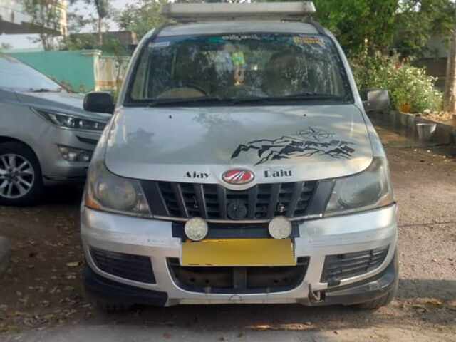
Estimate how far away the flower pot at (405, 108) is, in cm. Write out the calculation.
Edges: (398, 108), (411, 108)
Actual size ≈ 31.6 cm
Size in pixels = 411 - 398 = 13 px
Focal length ≈ 630 px
Distance from the camera = focal length × actual size / size in pixels = 630 × 31.6 / 13 = 1531.4 cm
